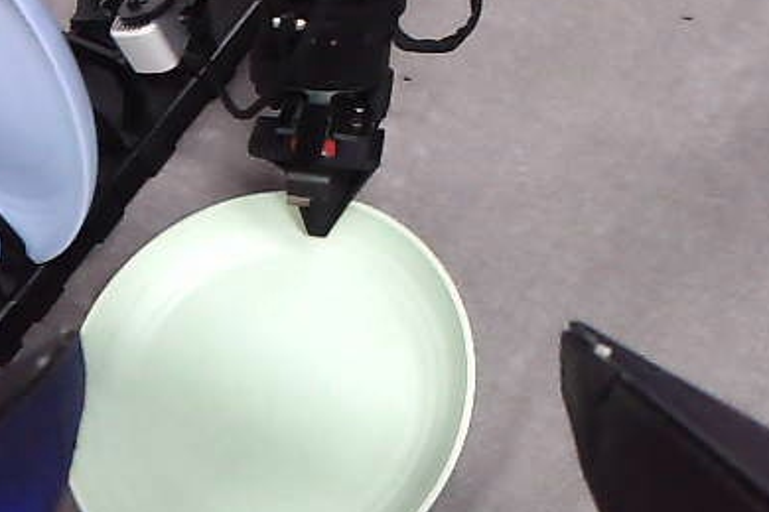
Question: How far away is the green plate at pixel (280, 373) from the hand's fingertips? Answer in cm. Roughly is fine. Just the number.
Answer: 32

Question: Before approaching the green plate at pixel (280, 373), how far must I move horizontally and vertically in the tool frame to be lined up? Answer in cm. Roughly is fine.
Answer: 2 to the left; 18 down

